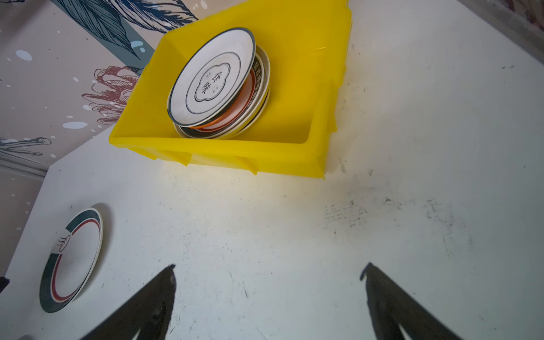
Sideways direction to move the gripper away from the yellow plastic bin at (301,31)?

left

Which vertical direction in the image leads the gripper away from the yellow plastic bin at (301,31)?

down

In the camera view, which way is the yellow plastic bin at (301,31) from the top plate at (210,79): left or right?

right

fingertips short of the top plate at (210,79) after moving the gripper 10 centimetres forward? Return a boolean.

true

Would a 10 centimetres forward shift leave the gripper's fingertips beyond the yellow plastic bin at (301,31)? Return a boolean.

false

